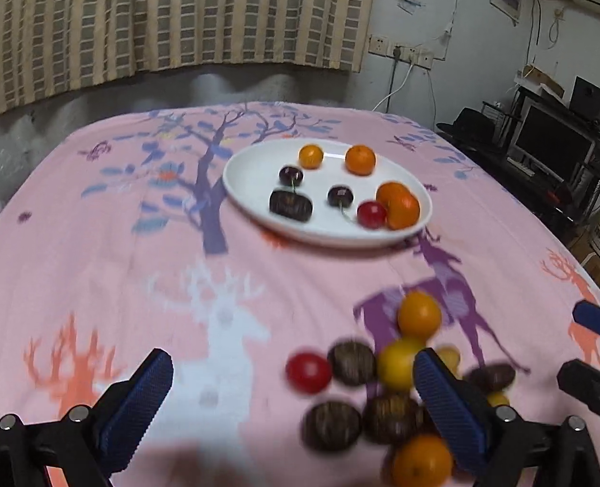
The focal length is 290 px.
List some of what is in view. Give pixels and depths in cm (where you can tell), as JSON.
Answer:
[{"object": "white oval plate", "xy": [247, 194]}, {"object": "small red tomato-like fruit", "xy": [307, 373], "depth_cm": 16.6}]

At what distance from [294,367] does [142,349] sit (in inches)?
4.39

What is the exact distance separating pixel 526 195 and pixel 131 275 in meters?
1.224

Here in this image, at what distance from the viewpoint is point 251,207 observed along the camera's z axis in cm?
27.4

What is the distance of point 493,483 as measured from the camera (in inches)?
1.40

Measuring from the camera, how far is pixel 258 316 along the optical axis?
22.0 centimetres

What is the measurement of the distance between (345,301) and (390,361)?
0.076 m

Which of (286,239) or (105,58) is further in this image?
(105,58)

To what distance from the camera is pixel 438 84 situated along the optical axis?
115.8cm

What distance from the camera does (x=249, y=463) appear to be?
134mm

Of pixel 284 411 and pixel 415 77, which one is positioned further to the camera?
pixel 415 77

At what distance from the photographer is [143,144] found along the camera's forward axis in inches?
17.31

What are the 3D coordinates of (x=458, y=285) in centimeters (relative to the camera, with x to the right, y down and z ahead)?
(16.5, 4.0, 27.2)

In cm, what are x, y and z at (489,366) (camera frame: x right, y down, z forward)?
(14.3, 8.8, 17.2)

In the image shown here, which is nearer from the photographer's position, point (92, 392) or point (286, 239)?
point (92, 392)

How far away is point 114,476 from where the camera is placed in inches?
4.18

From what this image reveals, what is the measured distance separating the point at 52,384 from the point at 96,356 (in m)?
0.045

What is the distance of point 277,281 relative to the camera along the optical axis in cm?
24.9
